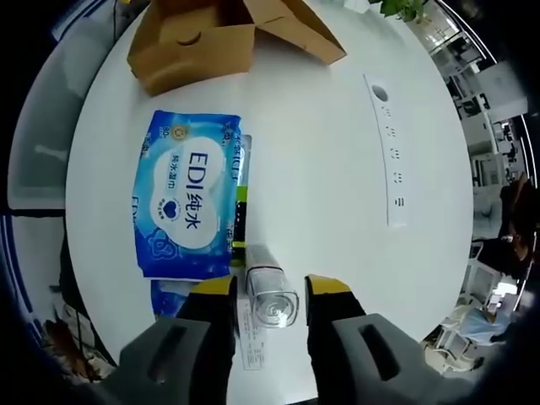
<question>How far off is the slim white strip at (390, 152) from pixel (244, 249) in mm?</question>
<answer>Around 274mm.</answer>
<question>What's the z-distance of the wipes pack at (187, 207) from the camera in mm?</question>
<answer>Around 155mm.</answer>
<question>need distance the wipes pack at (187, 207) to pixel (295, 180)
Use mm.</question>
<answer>Around 128mm.</answer>
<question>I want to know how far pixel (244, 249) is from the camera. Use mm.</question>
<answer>Around 201mm.</answer>
